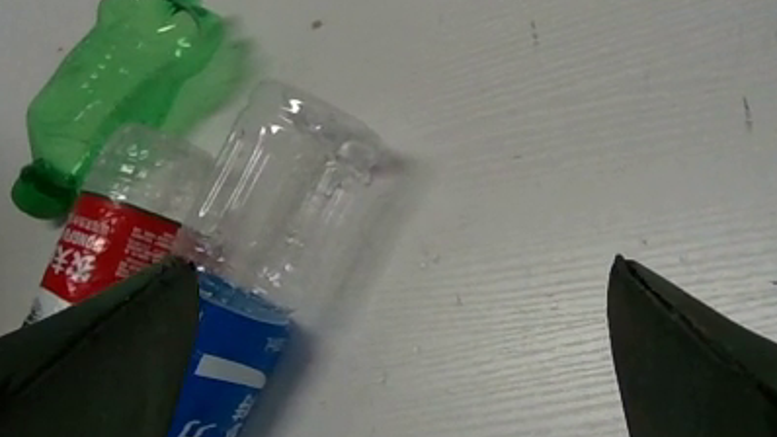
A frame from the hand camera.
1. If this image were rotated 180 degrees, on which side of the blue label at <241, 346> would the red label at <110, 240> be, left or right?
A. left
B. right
B
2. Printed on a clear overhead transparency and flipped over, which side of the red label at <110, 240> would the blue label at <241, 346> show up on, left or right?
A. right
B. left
B
